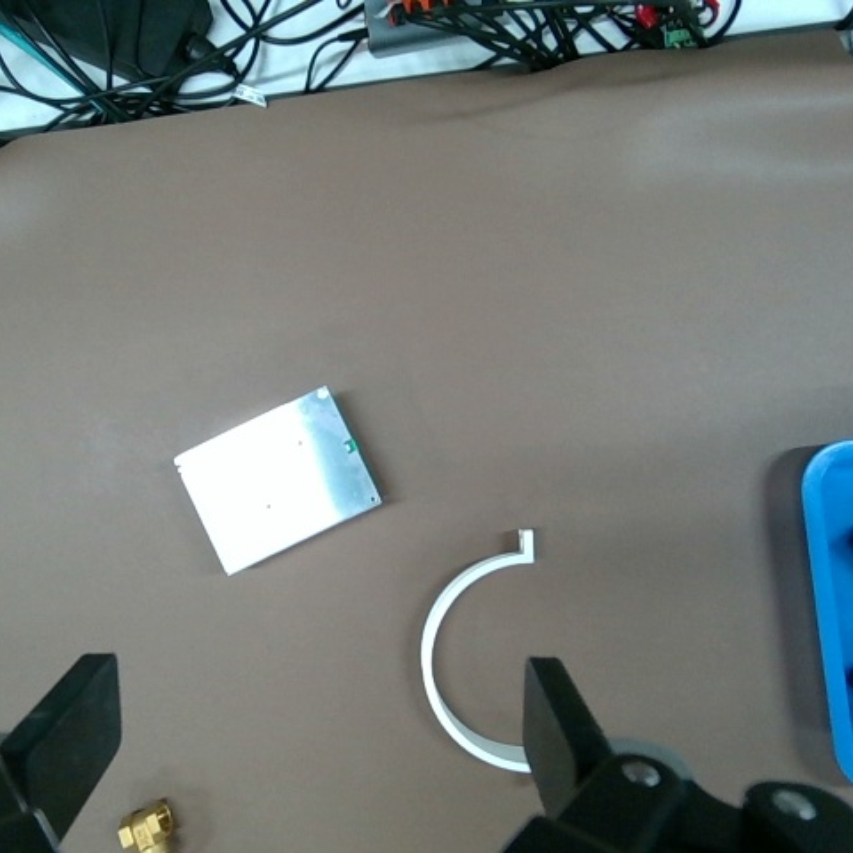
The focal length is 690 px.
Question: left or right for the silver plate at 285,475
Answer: left

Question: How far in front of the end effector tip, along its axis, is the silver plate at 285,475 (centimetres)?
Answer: 35.7

